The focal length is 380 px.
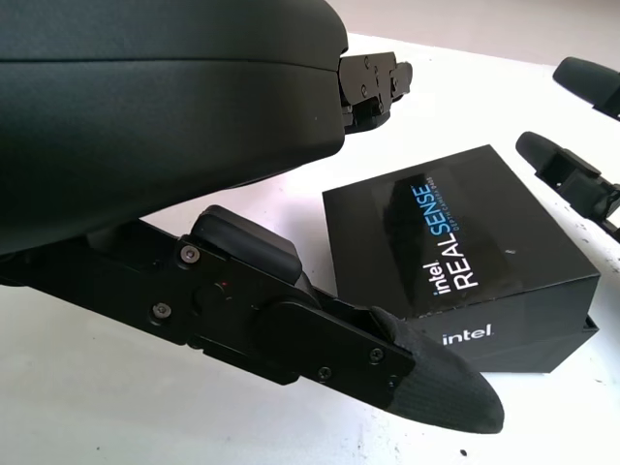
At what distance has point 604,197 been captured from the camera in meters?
0.256

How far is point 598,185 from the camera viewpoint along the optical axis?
0.258m

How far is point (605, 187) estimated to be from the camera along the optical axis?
0.837ft

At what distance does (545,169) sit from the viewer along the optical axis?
0.292 meters

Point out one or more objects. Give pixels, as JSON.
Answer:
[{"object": "black box", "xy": [455, 248]}]
